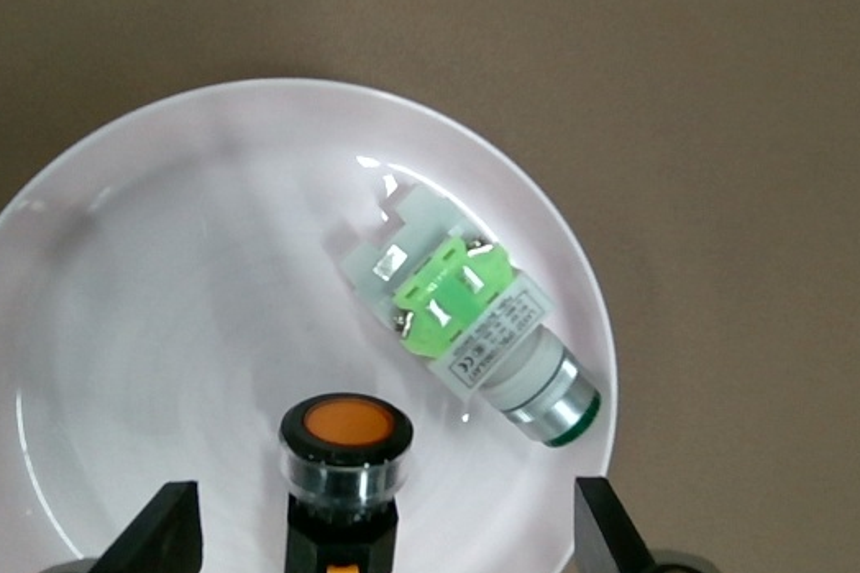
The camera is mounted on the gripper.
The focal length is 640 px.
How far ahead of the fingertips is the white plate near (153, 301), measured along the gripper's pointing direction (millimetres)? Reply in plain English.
Only counting the approach direction, the white plate near (153, 301) is forward of the fingertip plane by 20 mm.
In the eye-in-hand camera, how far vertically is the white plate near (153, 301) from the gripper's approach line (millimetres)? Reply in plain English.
In the gripper frame, the vertical correction needed to align with the white plate near (153, 301) is 46 mm up.
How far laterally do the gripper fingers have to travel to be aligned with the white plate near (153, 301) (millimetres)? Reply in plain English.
Measured sideways from the fingers, the position of the white plate near (153, 301) is 66 mm to the left.
